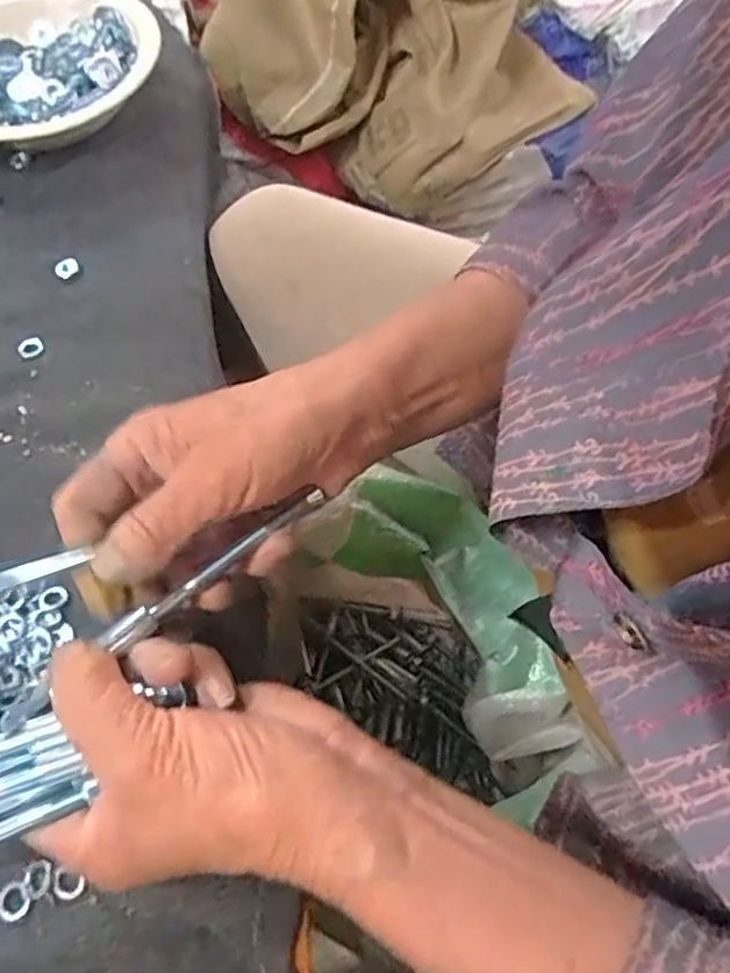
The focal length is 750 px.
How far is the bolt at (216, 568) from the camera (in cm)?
29.1
